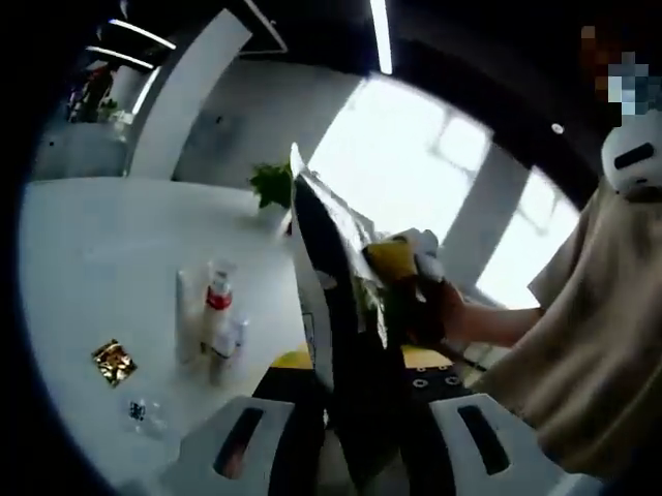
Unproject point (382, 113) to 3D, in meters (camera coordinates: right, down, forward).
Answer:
(0.331, -1.544, 2.033)

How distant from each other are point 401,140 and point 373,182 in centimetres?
56.5

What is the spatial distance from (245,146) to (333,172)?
3.994 ft

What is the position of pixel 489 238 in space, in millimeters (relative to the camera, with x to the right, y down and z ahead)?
(1479, -170, 2023)

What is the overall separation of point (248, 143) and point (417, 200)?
2118 millimetres

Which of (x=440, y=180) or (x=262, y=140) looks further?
(x=262, y=140)

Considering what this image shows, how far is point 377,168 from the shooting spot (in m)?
2.152

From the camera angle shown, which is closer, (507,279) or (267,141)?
(507,279)

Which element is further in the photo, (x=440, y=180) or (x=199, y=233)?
(x=440, y=180)

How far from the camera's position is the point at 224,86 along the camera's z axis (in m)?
2.026

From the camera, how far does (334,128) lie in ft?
7.022

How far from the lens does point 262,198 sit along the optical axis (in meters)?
0.894

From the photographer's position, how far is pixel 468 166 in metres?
1.968

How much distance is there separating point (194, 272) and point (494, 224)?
8.202ft

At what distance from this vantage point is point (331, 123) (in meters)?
2.133

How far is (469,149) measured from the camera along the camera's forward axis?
75.95 inches

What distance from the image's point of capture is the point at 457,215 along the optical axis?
6.767 ft
